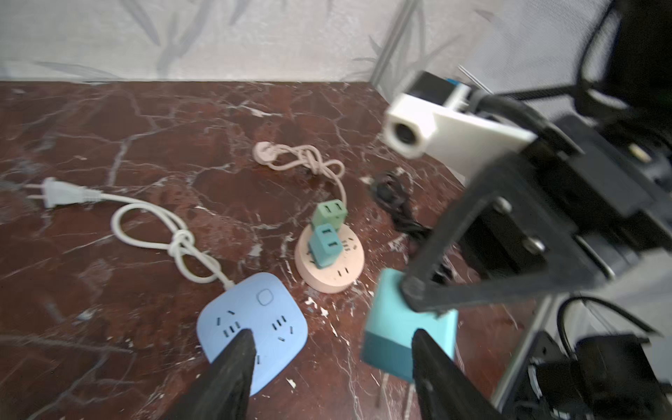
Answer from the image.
Pixel (569, 147) lies at roughly 10.3 cm from the camera.
Depth comparison of pixel (307, 281) and pixel (188, 32): the farther is pixel (188, 32).
The estimated depth of pixel (132, 104) from the camera is 39.2 cm.
Pixel (152, 94) lies at roughly 41.9 cm from the camera.
The estimated depth of pixel (179, 329) from the camera is 25.6 cm.
Taking depth into account, pixel (188, 32) and pixel (569, 147) are 58.7 cm apart.
Pixel (115, 121) has a depth from the camera of 36.3 cm.
